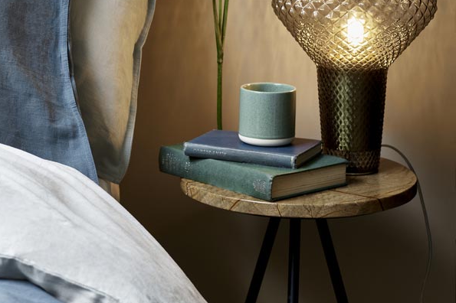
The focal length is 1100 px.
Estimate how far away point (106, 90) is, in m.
1.523
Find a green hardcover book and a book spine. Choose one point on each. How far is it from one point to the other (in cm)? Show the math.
Green hardcover book: at (256, 174), depth ≈ 142.1 cm
Book spine: at (217, 173), depth ≈ 146.3 cm
Offset across the image ≈ 5.0 cm
Depth offset = 146.3 - 142.1 = 4.2 cm
Total distance = √(offset across the image² + depth offset²) = √(5.0² + 4.2²) = 6.5 cm
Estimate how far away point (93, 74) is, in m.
1.514
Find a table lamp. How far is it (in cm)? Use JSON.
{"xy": [354, 13], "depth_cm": 153.2}
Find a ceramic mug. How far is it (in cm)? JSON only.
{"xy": [267, 114], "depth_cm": 148.0}
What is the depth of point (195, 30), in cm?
175.2
